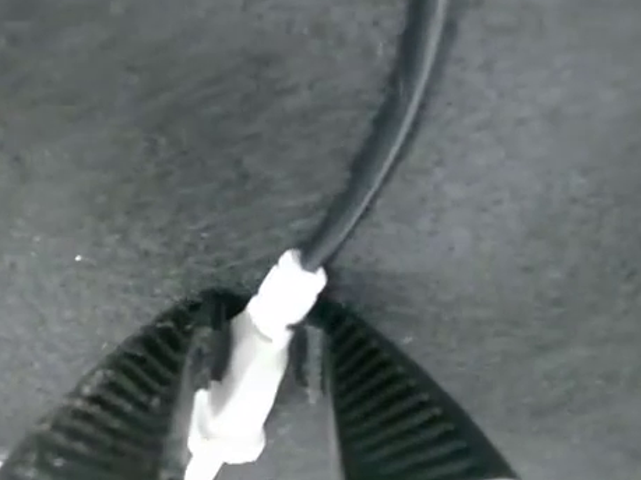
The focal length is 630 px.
Operator: Range to the small white two-prong plug at 252,369?
Robot: 0.113 m
Operator: Please tell me the depth of the point at 398,43 as seen from the camera.
Robot: 0.079 m
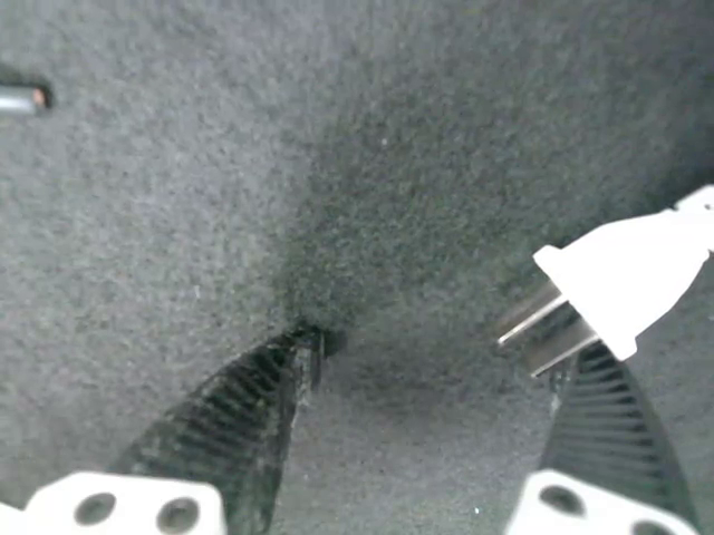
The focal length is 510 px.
Operator: Range to the point at 547,93?
Robot: 0.081 m
Operator: Please tell me the depth of the white plug at 614,290 as seen from the camera.
Robot: 0.092 m
